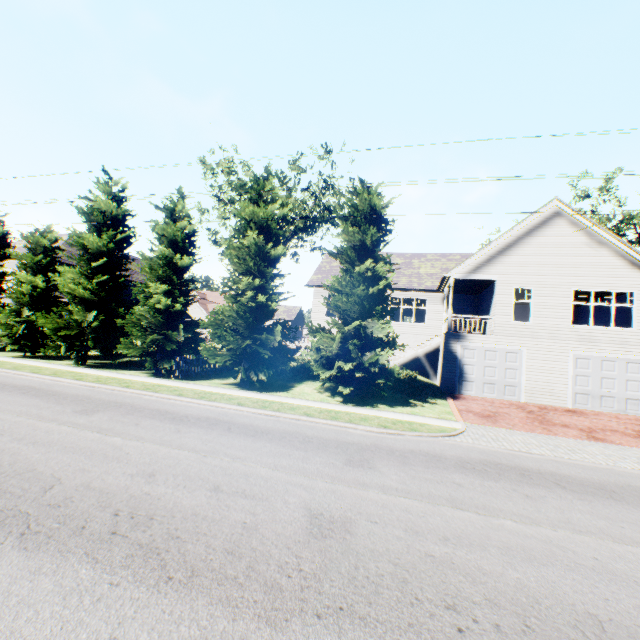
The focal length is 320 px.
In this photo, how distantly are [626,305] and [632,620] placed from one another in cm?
1875

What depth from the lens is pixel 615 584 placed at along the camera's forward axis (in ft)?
12.7

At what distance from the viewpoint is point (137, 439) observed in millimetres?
7414

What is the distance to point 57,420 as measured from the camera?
8297mm

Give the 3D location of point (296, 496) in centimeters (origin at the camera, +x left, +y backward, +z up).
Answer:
(39, -536, -296)

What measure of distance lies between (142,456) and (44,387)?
9.12m

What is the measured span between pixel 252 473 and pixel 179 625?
3.30m

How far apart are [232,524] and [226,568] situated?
851mm

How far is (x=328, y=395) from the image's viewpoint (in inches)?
608

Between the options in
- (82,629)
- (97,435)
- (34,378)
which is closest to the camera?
(82,629)

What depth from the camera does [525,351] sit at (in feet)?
57.8

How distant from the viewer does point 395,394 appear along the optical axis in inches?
630

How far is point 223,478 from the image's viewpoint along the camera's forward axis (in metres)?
5.76

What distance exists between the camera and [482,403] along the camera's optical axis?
1639 cm

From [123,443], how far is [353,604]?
605 centimetres

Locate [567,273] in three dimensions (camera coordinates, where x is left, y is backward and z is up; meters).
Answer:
(-13.49, -17.44, 2.53)

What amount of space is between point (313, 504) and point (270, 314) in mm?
12071

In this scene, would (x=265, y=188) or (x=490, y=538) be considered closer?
(x=490, y=538)

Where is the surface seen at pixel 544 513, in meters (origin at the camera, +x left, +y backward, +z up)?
(-3.90, -5.55, -3.36)

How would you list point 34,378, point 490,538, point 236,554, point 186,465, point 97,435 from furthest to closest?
point 34,378 > point 97,435 > point 186,465 > point 490,538 > point 236,554

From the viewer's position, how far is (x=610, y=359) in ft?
54.4

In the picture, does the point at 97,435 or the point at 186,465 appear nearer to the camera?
the point at 186,465
